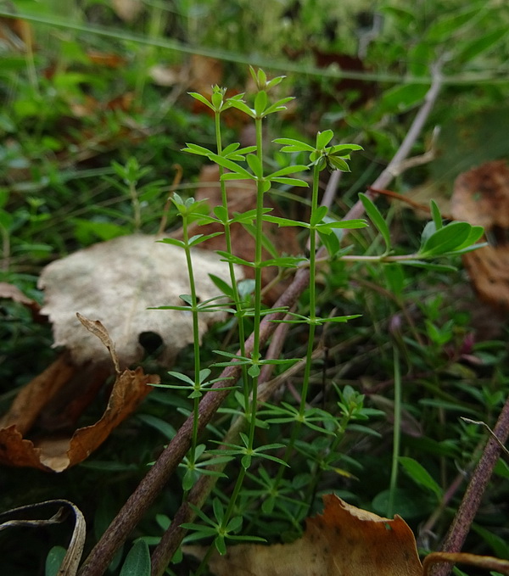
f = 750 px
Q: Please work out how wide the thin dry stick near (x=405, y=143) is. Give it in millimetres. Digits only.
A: 3
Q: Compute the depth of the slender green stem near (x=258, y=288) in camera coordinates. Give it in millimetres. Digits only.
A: 134
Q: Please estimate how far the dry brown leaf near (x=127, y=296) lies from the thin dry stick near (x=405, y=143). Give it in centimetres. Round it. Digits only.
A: 10
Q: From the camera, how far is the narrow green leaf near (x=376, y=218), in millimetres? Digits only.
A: 161
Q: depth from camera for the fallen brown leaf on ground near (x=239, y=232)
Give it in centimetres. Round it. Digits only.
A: 20
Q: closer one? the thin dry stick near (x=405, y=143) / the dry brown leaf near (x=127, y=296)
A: dry brown leaf
